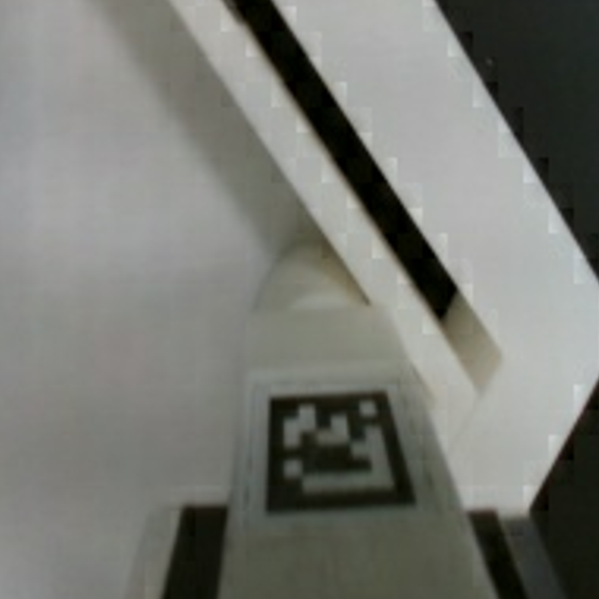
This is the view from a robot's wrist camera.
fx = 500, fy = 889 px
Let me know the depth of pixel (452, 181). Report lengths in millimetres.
105 millimetres or so.

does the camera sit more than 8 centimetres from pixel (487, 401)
Yes.

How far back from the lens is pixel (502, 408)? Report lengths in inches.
Depth: 4.5 inches.

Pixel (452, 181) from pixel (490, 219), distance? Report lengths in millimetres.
Roughly 10 millimetres.

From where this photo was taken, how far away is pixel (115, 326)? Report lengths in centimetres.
Around 13.4 centimetres.

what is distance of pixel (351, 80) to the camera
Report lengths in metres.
Roughly 0.101 metres from the viewpoint.

